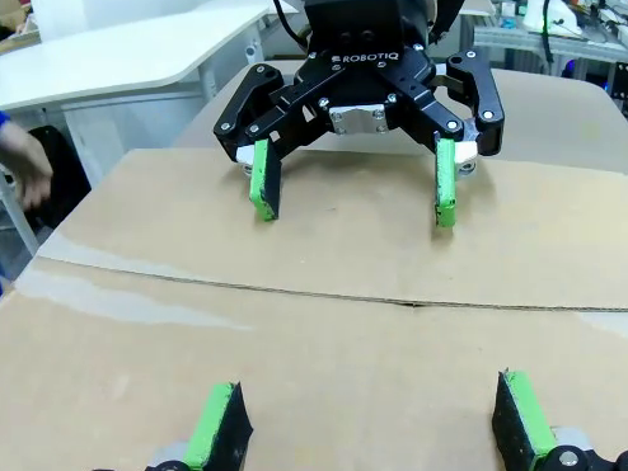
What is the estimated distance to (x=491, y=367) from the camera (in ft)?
0.52

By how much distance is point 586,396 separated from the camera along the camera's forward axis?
0.14m

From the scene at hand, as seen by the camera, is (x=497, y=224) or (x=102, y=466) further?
(x=497, y=224)

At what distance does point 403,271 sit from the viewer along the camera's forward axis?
0.20 metres

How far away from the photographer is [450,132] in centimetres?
21.1

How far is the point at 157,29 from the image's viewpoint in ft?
3.62

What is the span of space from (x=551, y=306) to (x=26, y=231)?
1946 mm

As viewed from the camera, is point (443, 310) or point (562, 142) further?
point (562, 142)

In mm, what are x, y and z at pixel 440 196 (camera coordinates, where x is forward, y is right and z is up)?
(204, 57, 18)

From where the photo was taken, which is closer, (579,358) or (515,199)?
(579,358)

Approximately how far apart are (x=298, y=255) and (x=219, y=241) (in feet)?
0.14

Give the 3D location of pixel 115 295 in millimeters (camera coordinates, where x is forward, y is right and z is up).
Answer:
(207, -96, -28)

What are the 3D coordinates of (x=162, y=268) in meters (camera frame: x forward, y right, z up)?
(0.218, -0.075, -0.016)

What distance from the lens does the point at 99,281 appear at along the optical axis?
21.6 centimetres

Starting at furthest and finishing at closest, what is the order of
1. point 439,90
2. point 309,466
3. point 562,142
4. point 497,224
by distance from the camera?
point 439,90 → point 562,142 → point 497,224 → point 309,466

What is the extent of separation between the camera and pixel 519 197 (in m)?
0.23

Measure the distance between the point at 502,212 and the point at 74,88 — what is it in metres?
0.87

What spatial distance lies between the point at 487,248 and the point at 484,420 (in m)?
0.09

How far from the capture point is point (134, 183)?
28.4 centimetres

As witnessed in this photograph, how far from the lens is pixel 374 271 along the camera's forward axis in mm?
205

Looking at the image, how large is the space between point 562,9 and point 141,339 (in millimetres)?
1777

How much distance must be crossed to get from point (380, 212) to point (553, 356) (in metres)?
0.11

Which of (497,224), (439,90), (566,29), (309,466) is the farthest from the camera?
(566,29)
